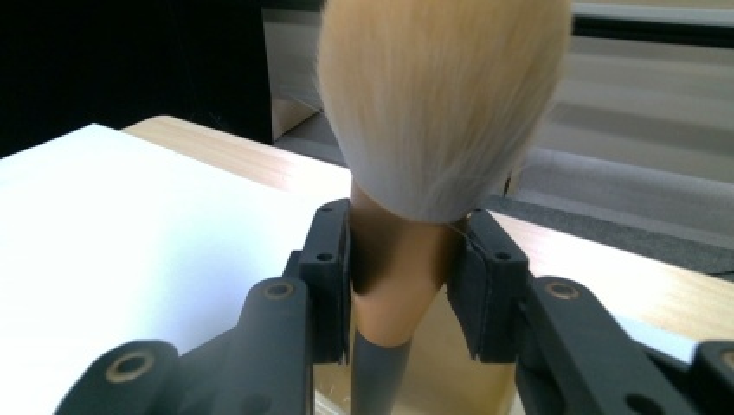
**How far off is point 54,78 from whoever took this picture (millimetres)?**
Depth: 1108 millimetres.

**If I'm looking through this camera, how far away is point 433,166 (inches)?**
Close to 2.7 inches.

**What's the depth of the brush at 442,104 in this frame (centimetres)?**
6.1 centimetres, roughly.

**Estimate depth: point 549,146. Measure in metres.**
About 1.327 metres.

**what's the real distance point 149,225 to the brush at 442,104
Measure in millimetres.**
Around 369 millimetres, point to point.

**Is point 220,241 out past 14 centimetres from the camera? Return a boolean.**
true

